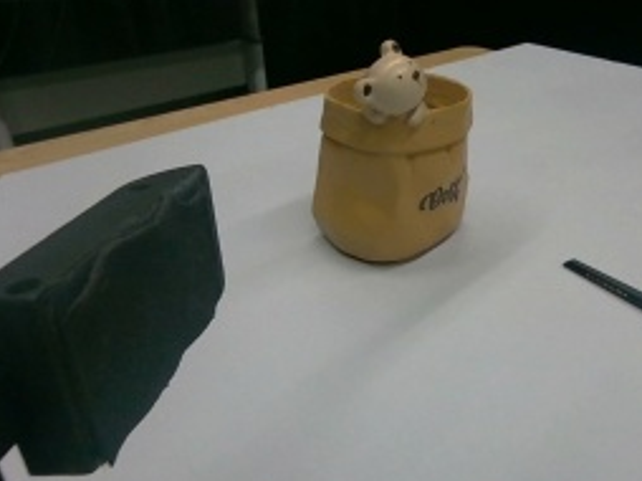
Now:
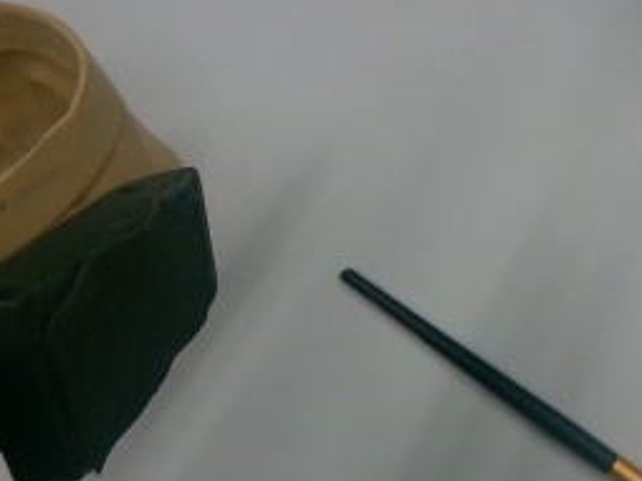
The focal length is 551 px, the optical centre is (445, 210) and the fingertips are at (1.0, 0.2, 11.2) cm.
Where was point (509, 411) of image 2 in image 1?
out of view
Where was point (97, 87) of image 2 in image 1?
[468, 107]
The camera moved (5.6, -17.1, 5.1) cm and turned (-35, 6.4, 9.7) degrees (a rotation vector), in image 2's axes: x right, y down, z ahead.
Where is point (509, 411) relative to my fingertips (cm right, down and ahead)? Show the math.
Match in image 1: out of view, so can't triangulate
Depth ≈ 17.9 cm
Right of the camera = (x − centre x) × depth / focal length = (509 − 445) × 17.9 / 551 = 2.1 cm
Down from the camera = (y − centre y) × depth / focal length = (411 − 210) × 17.9 / 551 = 6.5 cm
Offset = (right, down, depth) − fingertips = (2.1, 6.5, 17.9) − (1.0, 0.2, 11.2) = (1.1, 6.3, 6.7) cm
Between the fingers? no
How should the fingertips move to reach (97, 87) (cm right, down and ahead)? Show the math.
Match in image 1: (468, 107)
Lens distortion: small
Without the rotation = (468, 107) rotated by (35, -6.4, -9.7) degrees = (339, -350)
Shift in y = -350 − 87 = -437 px
Pixels from centre = -350 − 210 = -560 px
Depth = (focal length × move down − pixels from centre × move ahead) / shift = (551 × (-17.1) − (-560) × 5.1) / (-437) = (-9422.1 − (-2856)) / (-437) = -6566.1 / (-437) = 15.0 cm
Right of the camera = (x − centre x) × depth / focal length = (97 − 445) × 15.0 / 551 = -9.5 cm
Down from the camera = (y − centre y) × depth / focal length = (87 − 210) × 15.0 / 551 = -3.3 cm
Offset = (right, down, depth) − fingertips = (-9.5, -3.3, 15.0) − (1.0, 0.2, 11.2) = (-10.5, -3.5, 3.8) cm
Between the fingers? no
